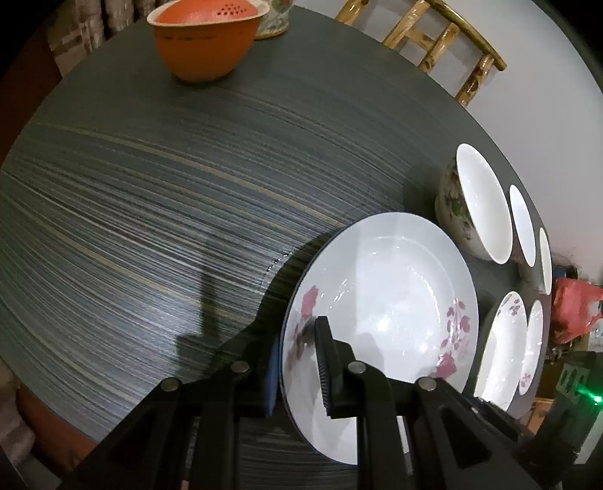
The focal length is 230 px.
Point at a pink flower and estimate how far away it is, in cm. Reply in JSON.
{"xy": [308, 300], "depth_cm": 11.9}
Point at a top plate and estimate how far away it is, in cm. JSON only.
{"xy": [392, 285], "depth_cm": 15.0}
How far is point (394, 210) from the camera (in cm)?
17.5
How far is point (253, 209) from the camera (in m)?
0.14
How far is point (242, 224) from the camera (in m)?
0.14
